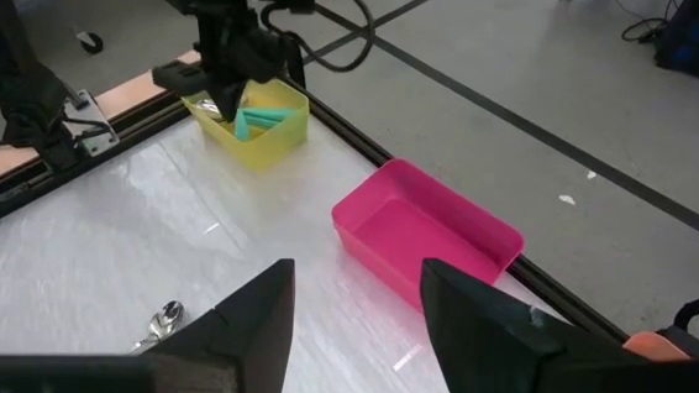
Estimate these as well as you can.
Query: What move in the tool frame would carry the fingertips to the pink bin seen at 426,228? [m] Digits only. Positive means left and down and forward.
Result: -0.129, 0.153, 0.377
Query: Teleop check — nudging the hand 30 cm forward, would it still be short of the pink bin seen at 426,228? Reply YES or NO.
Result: YES.
